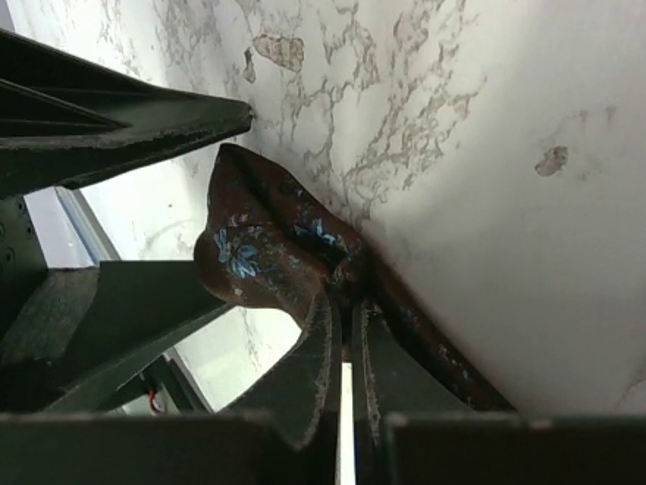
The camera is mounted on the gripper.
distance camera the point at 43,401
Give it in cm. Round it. approx. 17 cm
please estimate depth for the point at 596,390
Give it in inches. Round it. approx. 4 in
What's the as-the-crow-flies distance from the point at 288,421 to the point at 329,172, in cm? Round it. approx. 9 cm
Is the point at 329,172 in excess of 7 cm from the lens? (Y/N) Y
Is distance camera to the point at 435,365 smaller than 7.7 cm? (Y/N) N
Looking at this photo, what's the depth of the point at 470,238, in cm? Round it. approx. 11 cm
